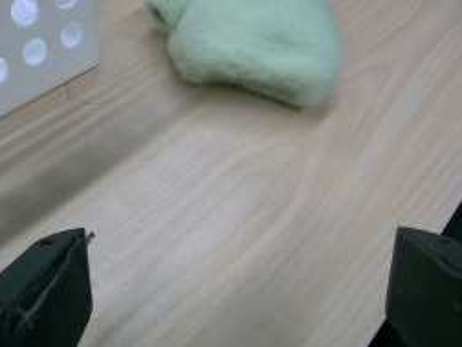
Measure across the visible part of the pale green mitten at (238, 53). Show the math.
Physical span ≈ 7.0 cm
Opposite edges: (169, 53), (340, 53)
Apparent span = 340 - 169 = 171 px
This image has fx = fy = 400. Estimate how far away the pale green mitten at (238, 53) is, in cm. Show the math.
Depth = focal length × physical span / apparent span = 400 × 7.0 / 171 = 16.4 cm
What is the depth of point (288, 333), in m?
0.124
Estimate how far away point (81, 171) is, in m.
0.140
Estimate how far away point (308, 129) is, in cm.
16.7
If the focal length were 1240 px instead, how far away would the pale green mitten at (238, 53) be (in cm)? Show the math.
Depth = focal length × physical span / apparent span = 1240 × 7.0 / 171 = 50.8 cm
